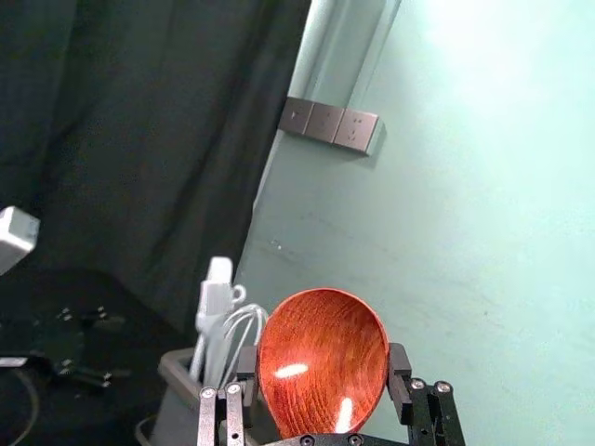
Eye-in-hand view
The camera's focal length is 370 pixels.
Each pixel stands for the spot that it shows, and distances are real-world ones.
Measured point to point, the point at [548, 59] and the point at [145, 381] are 893 mm apart.
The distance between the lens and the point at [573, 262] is 637 mm.
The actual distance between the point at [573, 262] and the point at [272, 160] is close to 697 mm.
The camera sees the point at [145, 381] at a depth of 548 mm.
